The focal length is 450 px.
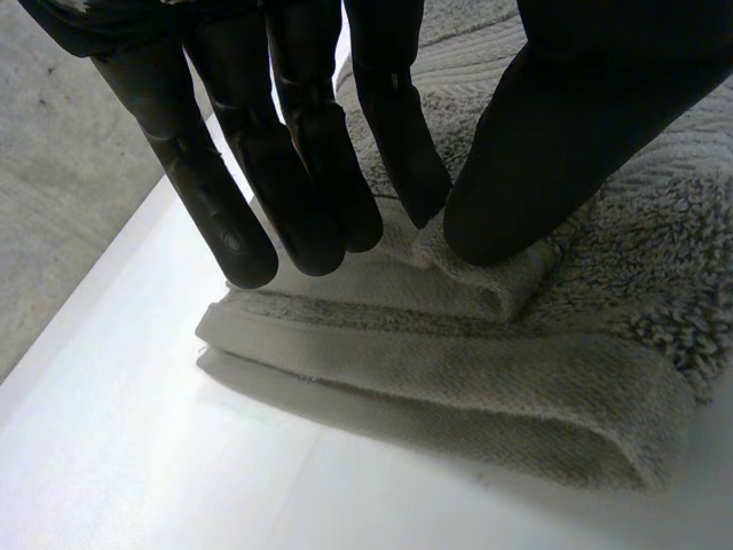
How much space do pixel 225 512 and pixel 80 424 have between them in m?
0.180

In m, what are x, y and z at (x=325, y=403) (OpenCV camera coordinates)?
(-0.014, 0.041, 0.149)

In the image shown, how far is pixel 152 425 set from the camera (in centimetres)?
21.6

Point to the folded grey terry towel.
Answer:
[480,378]

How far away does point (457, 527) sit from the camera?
0.102 m

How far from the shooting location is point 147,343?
283 mm

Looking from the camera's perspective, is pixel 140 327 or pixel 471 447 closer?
pixel 471 447

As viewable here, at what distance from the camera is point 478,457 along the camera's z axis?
108mm

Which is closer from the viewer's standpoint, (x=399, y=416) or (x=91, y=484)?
(x=399, y=416)

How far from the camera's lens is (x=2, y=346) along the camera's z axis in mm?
518

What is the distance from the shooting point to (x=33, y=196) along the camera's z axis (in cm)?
53.0

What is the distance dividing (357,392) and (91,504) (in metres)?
0.161

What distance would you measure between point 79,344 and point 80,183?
0.271m

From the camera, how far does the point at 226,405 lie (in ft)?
0.613

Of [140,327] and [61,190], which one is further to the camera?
[61,190]

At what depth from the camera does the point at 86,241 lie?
568mm

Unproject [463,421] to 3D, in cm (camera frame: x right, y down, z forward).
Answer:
(2.4, 3.6, 11.5)

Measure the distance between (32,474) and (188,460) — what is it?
0.175 m
